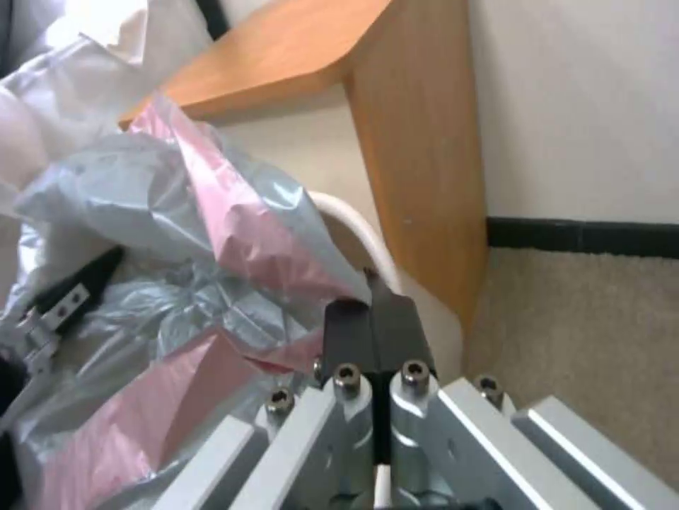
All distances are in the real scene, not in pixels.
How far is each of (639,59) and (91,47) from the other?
2.608 feet

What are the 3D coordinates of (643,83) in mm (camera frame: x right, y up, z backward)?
(420, 180, -467)

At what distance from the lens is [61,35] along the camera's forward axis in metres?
0.55

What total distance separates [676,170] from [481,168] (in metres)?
0.27

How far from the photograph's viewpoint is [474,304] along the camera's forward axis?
2.132 feet

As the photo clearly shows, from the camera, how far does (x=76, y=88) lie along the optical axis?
0.51 meters

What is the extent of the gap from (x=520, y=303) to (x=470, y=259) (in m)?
0.12

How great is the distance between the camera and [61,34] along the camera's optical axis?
1.818 ft

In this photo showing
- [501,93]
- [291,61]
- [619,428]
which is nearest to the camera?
[291,61]

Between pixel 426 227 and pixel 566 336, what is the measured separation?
1.060ft

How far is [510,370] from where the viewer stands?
1.855 feet

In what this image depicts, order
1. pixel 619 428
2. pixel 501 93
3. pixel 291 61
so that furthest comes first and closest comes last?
pixel 501 93 > pixel 619 428 > pixel 291 61

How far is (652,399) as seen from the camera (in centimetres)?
47.3

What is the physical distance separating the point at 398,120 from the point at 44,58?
522 mm

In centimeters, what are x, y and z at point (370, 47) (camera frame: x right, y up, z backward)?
(2.7, 13.6, -29.4)

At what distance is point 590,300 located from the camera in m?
0.58

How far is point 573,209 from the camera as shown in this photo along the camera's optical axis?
607 mm

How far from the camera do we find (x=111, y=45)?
540mm

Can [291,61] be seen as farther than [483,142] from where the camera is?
No

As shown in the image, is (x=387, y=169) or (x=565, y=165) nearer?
(x=387, y=169)

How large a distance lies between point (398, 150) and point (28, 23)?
25.62 inches

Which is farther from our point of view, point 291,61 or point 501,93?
point 501,93

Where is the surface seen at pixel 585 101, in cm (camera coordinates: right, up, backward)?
(37.0, 17.6, -51.0)
